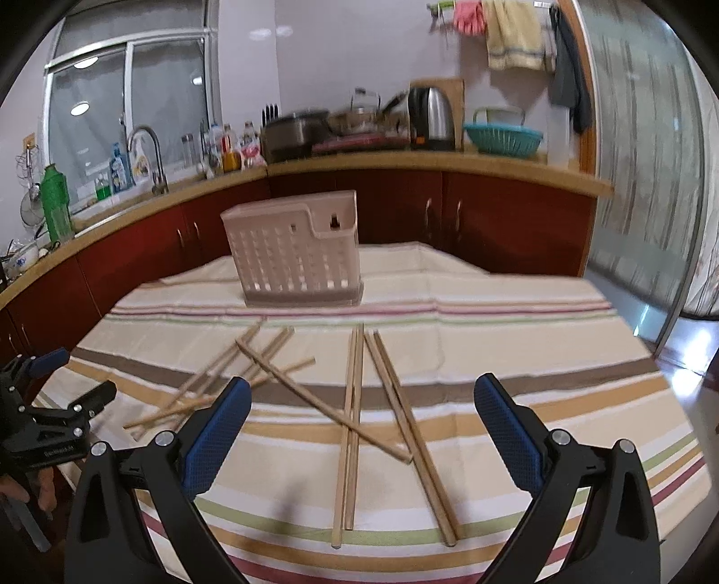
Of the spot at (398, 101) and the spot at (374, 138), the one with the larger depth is the spot at (374, 138).
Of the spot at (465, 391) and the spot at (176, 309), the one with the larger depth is the spot at (176, 309).
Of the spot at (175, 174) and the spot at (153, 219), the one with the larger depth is the spot at (175, 174).
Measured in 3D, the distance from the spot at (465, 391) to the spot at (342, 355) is 14 cm.
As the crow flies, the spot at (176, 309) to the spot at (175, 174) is 115 cm.
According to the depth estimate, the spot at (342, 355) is 30 cm from the camera.
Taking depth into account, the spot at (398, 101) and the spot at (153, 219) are 86 cm apart.
